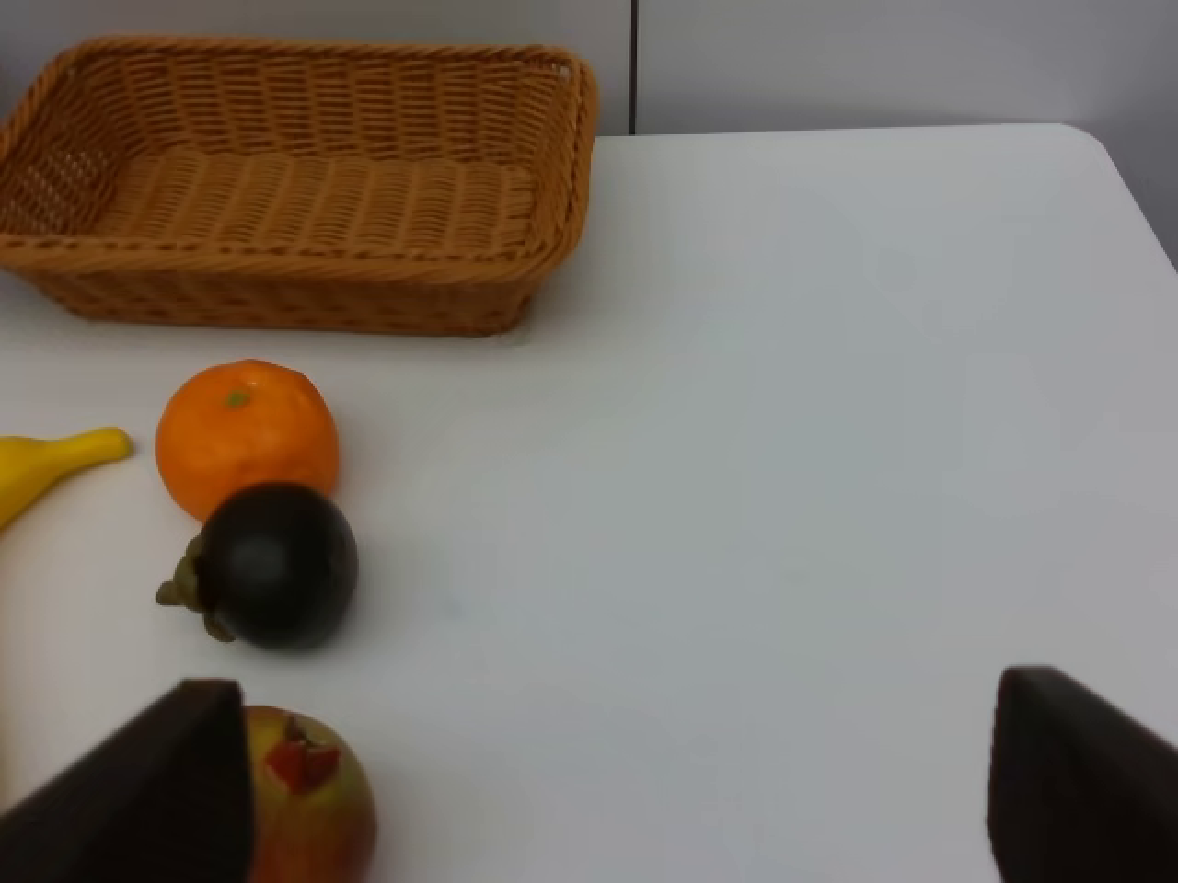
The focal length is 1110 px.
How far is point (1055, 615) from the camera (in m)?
0.434
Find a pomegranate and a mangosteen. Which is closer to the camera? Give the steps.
Pomegranate: at (304, 801), depth ≈ 32.0 cm
Mangosteen: at (278, 565), depth ≈ 39.5 cm
Compare the depths: 32.0 < 39.5
Answer: pomegranate
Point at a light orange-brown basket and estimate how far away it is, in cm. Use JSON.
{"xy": [278, 297], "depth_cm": 52.1}
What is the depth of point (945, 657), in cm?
42.2
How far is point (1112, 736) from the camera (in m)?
0.099
